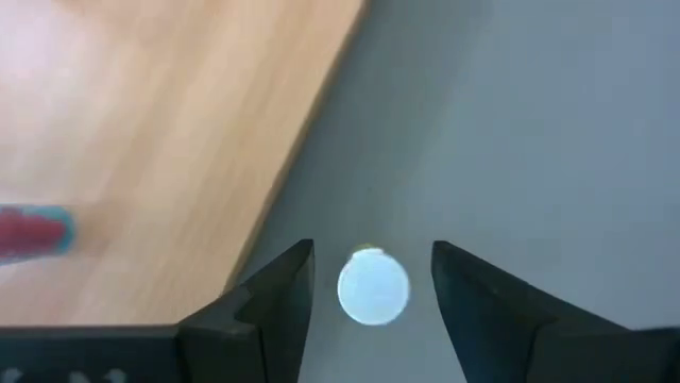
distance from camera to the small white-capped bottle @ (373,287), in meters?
Around 0.115 m.

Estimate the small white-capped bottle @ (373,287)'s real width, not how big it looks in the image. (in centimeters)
2.5 cm, roughly.

